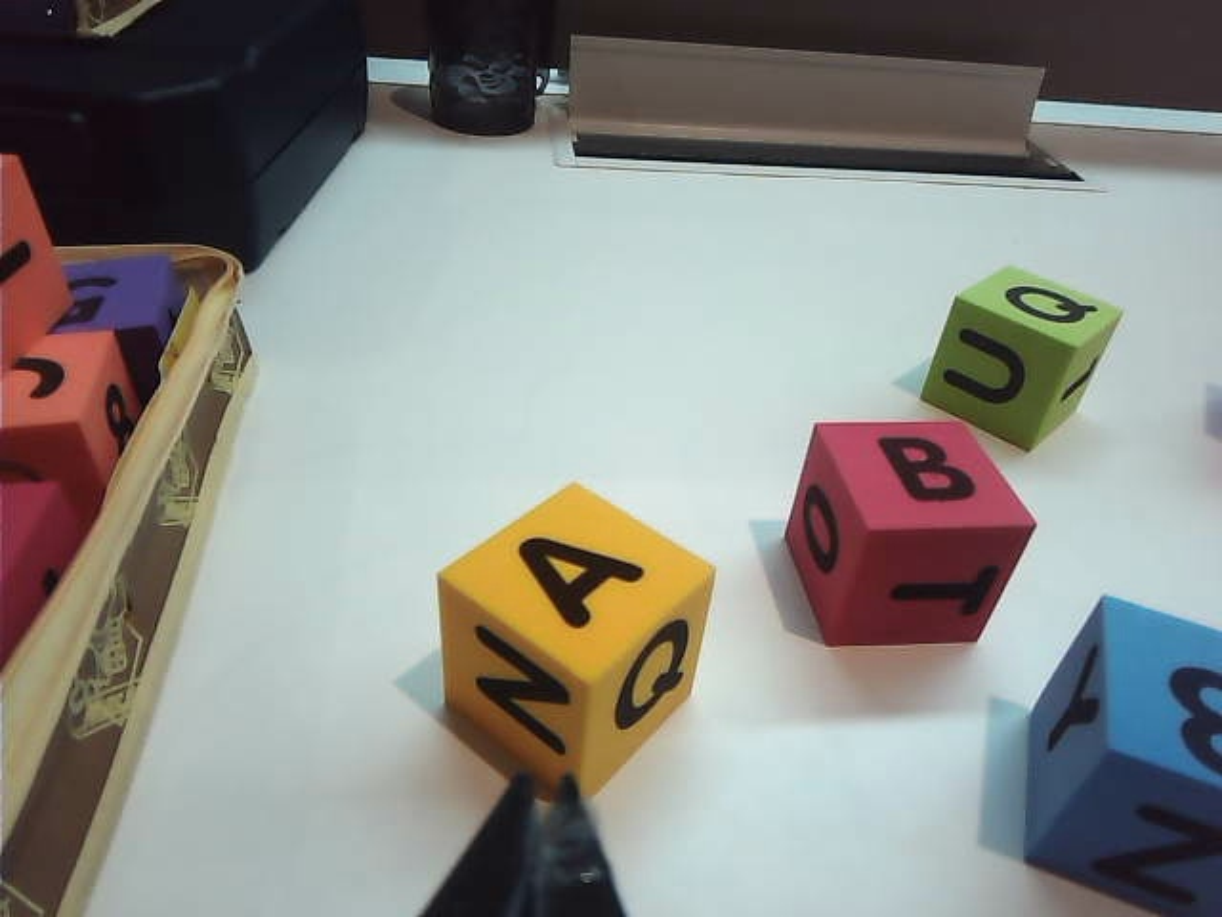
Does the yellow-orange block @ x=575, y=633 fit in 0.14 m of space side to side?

Yes

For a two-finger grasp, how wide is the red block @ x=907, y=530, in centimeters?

Looks like 7.9 cm.

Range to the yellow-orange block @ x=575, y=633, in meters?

The depth is 0.198 m.

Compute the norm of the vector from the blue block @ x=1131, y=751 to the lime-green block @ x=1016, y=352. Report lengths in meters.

About 0.197 m, straight-line.

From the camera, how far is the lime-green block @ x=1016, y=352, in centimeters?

That's 34.7 cm.

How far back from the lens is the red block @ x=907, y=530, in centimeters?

The depth is 23.9 cm.

